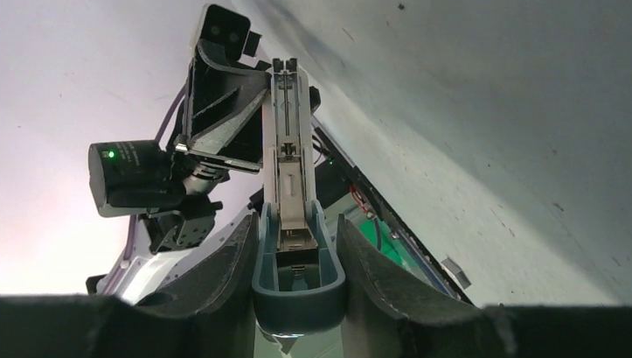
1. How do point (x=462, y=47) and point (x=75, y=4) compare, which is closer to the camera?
Point (x=462, y=47)
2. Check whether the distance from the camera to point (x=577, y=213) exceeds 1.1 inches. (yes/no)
Yes
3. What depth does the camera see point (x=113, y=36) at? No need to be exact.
Roughly 26 inches
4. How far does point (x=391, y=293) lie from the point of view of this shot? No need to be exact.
Roughly 3 inches
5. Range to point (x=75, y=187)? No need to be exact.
Roughly 30 inches
